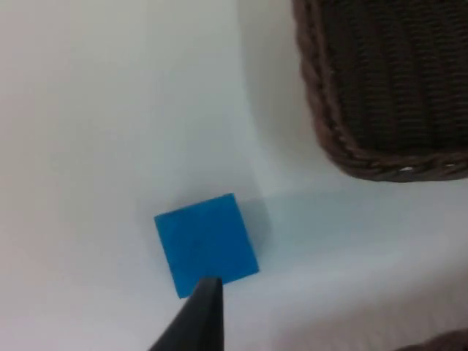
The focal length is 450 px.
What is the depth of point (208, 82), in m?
0.33
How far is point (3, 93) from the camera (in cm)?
31.5
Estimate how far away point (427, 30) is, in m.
0.35
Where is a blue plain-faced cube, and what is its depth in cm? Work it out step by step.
Position in the image: (203, 237)
Edges: (167, 257), (245, 231)
Apparent span = sqrt((245 - 167)^2 + (257 - 231)^2) = 82 px
True span ≈ 4.7 cm
Depth = focal length * true span / apparent span = 450 * 4.7 / 82 = 25.8 cm
